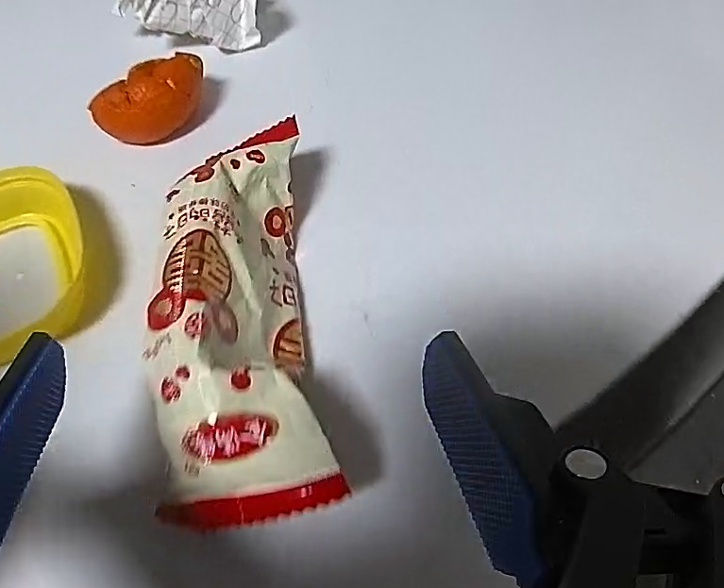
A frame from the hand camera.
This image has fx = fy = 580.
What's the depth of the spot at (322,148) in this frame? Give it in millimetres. The camera is 207 millimetres from the spot at (322,148).
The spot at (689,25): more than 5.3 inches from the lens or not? Yes
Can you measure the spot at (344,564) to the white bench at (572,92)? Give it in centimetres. Around 20.7 centimetres, point to point.
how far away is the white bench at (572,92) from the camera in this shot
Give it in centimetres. The white bench at (572,92) sits about 23.4 centimetres away.
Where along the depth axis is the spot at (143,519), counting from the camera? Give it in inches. Roughly 5.2 inches from the viewpoint.
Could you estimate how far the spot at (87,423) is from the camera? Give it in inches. Its depth is about 5.7 inches.
